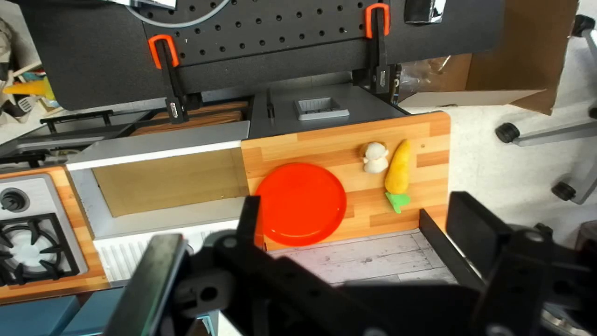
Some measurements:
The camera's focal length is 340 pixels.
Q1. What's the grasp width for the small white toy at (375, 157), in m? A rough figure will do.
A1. Something like 0.04 meters.

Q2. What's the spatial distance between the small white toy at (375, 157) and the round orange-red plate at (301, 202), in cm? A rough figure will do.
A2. Roughly 17 centimeters.

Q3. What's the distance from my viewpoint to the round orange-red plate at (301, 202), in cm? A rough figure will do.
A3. Roughly 69 centimeters from the viewpoint.

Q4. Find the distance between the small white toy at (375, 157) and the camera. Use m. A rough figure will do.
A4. That's 0.63 meters.

